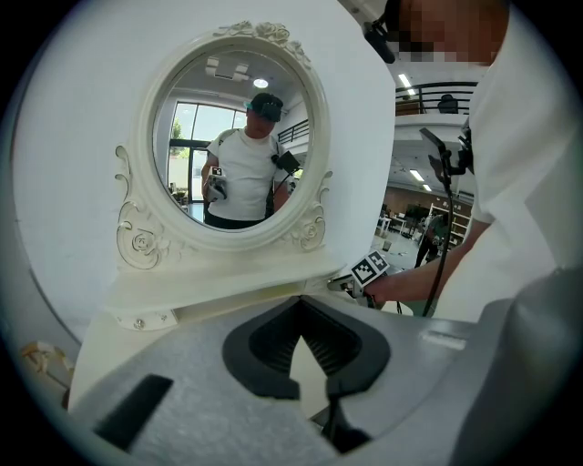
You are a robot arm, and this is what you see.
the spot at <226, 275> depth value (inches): 13.5
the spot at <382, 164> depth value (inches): 27.8
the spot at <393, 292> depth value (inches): 11.3
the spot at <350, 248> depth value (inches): 30.1
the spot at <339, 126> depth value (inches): 17.3
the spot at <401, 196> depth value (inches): 177.1
